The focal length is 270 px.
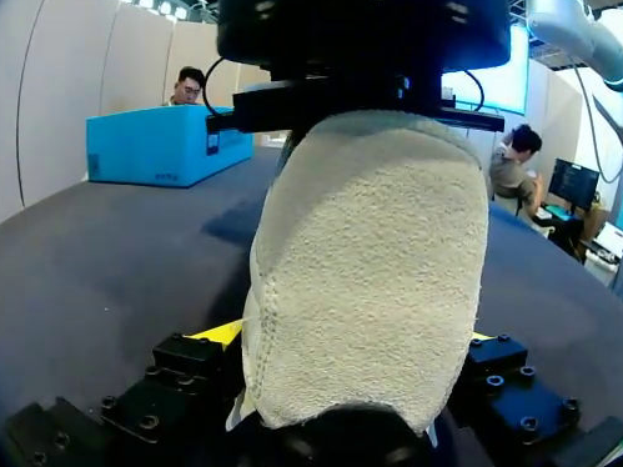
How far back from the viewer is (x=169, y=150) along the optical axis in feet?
1.28

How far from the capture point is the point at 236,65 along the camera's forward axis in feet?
7.36

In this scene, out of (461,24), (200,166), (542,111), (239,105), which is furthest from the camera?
(542,111)

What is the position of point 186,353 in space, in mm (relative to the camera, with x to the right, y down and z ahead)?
(-38, 36, 67)

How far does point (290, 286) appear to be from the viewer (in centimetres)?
6.2

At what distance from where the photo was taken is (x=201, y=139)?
43.1 cm

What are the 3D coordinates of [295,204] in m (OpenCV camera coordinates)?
(-0.004, -0.007, 0.065)

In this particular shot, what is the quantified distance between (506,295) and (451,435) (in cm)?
16.6

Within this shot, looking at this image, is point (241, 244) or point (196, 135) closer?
point (241, 244)

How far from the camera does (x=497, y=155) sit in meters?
1.51

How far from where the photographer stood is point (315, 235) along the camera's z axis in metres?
0.06

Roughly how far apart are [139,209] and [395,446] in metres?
0.39

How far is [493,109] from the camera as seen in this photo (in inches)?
50.03

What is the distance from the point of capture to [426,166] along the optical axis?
58 mm

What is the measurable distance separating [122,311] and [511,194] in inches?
80.16

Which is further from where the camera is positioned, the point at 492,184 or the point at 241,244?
the point at 492,184

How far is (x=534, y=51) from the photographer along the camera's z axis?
136.3cm

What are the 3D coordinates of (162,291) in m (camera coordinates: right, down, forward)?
(-0.113, 0.044, 0.175)

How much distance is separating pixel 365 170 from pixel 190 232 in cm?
25.4

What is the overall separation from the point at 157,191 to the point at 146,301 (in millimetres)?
298

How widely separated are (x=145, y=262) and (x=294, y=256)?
0.21 metres

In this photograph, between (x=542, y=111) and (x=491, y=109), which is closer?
(x=491, y=109)

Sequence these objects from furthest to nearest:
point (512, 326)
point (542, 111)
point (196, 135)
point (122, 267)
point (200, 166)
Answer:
point (542, 111)
point (200, 166)
point (196, 135)
point (122, 267)
point (512, 326)
